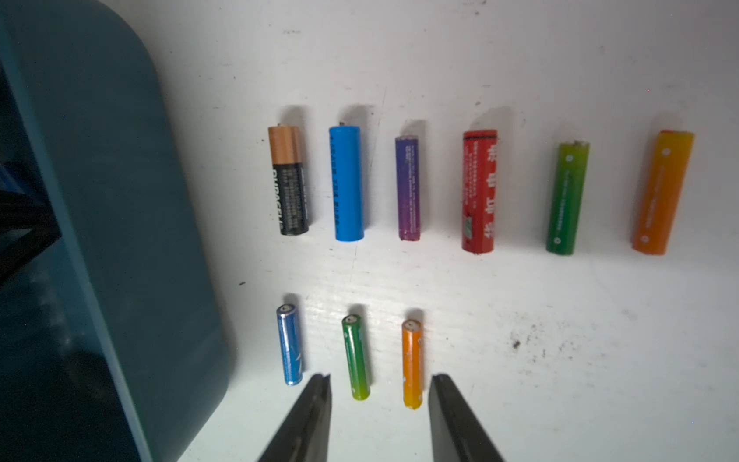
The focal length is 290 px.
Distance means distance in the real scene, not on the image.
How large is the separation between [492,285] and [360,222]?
68 millimetres

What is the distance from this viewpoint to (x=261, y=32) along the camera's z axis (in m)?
0.134

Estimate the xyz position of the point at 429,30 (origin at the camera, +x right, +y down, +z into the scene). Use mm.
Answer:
(25, -77, 119)

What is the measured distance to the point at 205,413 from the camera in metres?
0.157

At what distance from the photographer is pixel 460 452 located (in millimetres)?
67

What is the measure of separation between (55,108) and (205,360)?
12.0cm

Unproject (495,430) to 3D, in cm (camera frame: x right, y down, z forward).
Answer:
(6.7, 9.8, 15.8)

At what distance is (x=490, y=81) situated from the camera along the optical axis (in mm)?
119

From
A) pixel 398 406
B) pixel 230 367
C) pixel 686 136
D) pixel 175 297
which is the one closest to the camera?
pixel 686 136

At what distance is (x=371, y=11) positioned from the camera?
0.122 m

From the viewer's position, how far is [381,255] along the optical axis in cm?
14.8

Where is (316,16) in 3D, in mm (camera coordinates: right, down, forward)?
(-23, -88, 127)

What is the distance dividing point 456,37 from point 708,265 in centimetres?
13.3

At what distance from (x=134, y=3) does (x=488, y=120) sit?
0.588 ft

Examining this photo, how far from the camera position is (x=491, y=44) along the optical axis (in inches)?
4.55

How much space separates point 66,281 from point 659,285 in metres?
0.335

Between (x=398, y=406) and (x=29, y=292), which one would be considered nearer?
(x=398, y=406)

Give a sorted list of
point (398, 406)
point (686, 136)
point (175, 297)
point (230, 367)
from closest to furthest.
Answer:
point (686, 136) → point (175, 297) → point (398, 406) → point (230, 367)

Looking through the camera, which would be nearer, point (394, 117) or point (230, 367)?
point (394, 117)

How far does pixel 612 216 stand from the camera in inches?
4.76

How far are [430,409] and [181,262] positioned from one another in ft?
0.447

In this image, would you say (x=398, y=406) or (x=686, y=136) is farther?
(x=398, y=406)

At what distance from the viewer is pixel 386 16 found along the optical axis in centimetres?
12.2
